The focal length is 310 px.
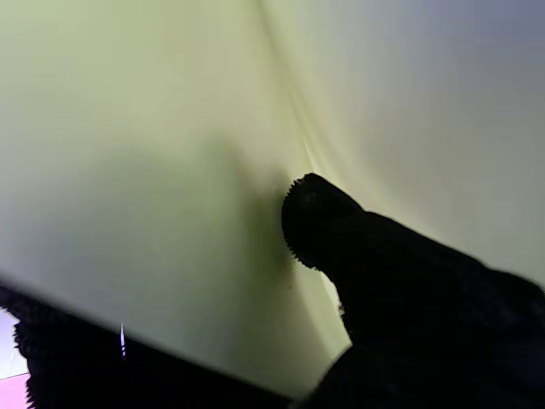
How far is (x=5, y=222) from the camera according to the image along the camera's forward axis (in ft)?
0.338

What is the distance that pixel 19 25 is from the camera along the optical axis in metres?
0.096

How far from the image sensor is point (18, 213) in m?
0.102

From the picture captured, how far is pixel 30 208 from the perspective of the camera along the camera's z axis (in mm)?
102

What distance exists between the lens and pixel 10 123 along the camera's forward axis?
99 millimetres
